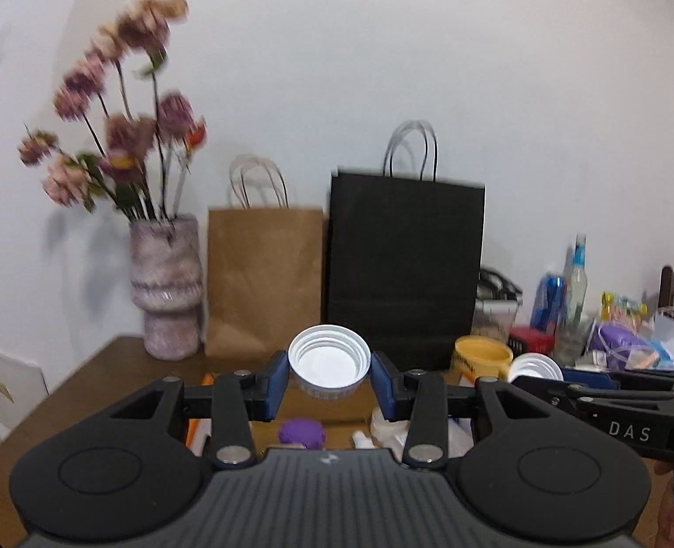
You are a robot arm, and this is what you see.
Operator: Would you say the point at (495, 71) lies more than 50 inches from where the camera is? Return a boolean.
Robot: False
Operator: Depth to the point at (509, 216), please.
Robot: About 631 millimeters.
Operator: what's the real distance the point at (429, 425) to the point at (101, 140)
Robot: About 738 millimeters.
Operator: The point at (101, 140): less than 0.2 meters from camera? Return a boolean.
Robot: False
